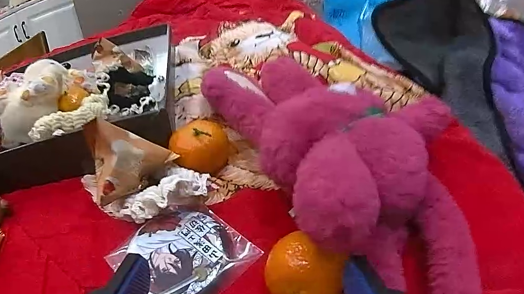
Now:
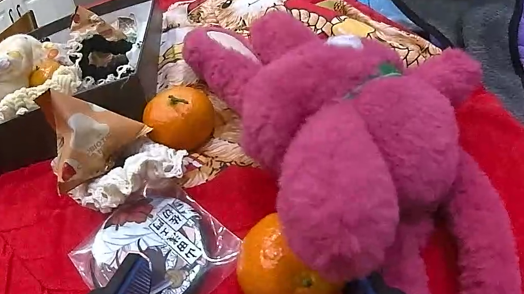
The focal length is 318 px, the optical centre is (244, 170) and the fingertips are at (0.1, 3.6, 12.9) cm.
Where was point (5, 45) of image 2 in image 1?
[36, 69]
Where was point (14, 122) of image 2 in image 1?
[50, 142]
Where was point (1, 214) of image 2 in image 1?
[34, 223]
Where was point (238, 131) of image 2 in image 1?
[250, 157]
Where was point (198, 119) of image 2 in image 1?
[217, 149]
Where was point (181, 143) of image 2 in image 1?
[202, 168]
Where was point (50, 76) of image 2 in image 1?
[80, 102]
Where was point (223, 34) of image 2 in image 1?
[238, 75]
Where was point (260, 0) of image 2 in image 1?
[265, 41]
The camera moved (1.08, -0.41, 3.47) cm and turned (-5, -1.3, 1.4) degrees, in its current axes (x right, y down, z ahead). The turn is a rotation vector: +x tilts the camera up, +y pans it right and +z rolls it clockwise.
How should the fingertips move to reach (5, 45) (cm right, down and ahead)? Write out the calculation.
In image 1: (36, 69)
Lens distortion: too large to triangulate
Estimated depth ≈ 19.4 cm
Right of the camera ≈ -20.1 cm
Down from the camera ≈ -10.5 cm
Offset = (right, down, depth) − fingertips = (-20.1, -10.5, 19.4) − (0.1, 3.6, 12.9) = (-20.2, -14.1, 6.5) cm
Would closing now pinch that exact spot? no
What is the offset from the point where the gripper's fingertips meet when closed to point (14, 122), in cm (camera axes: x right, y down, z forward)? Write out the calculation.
In image 1: (50, 142)
Lens distortion: too large to triangulate
Estimated depth ≈ 15.6 cm
Right of the camera ≈ -14.1 cm
Down from the camera ≈ -3.0 cm
Offset = (right, down, depth) − fingertips = (-14.1, -3.0, 15.6) − (0.1, 3.6, 12.9) = (-14.2, -6.6, 2.7) cm
Would closing now pinch that exact spot? no
